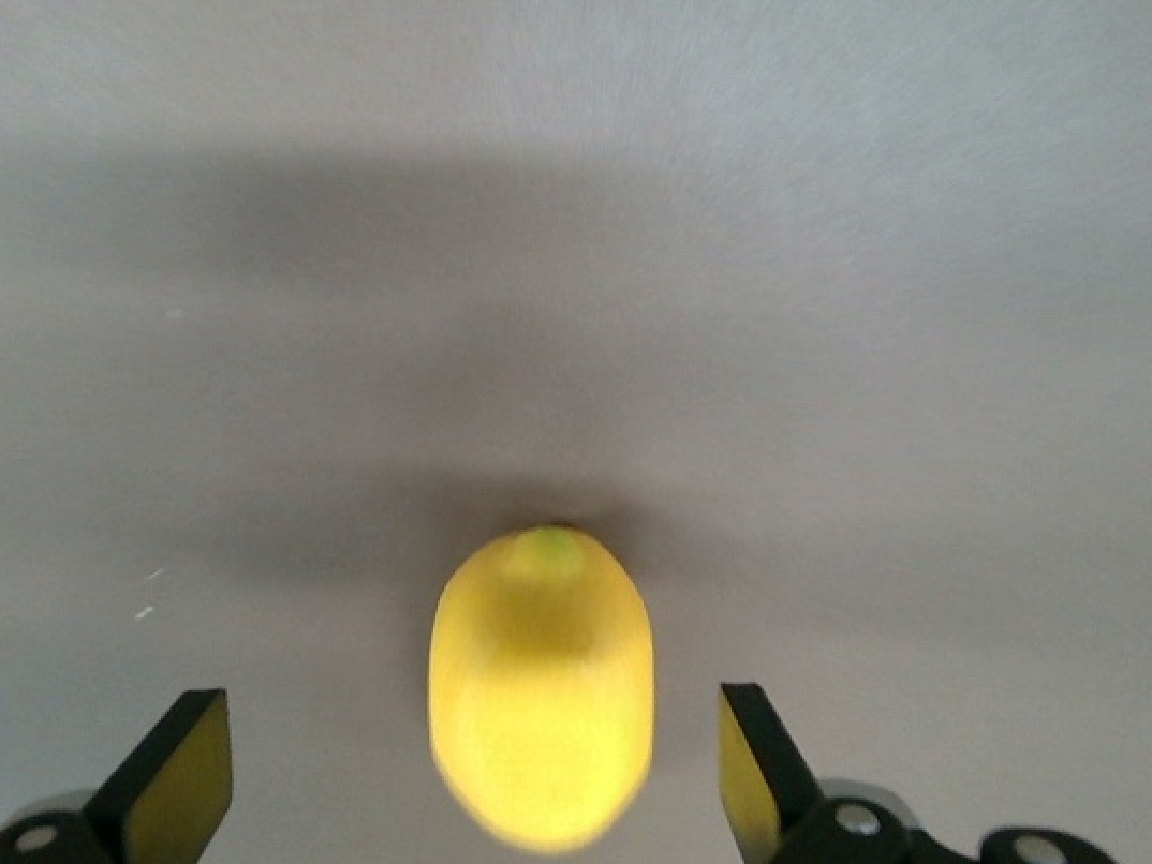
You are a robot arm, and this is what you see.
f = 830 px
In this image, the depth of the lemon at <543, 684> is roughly 189mm.
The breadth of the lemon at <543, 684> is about 55mm.
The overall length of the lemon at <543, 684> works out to 80mm.
